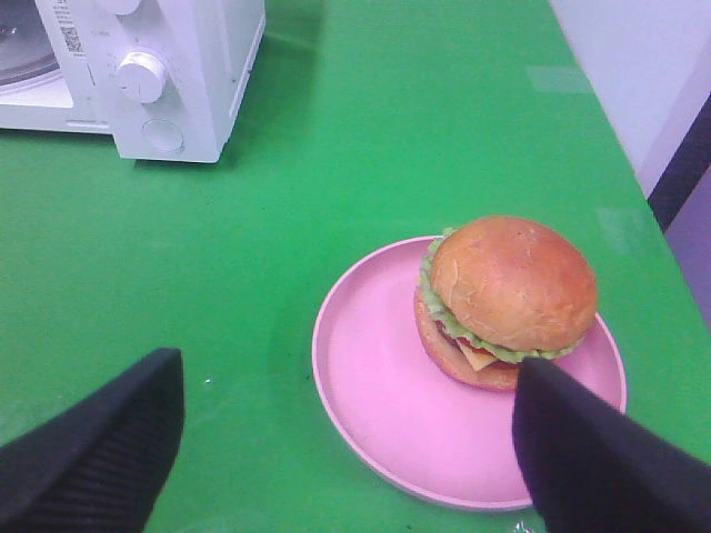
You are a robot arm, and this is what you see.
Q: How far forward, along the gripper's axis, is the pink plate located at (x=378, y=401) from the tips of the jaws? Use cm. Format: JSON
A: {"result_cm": 20.9}
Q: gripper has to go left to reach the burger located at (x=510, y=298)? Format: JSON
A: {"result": false}
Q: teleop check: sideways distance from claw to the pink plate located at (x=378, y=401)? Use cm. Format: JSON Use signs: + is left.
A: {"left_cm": -1.9}
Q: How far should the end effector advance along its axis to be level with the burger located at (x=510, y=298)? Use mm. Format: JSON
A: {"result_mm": 192}
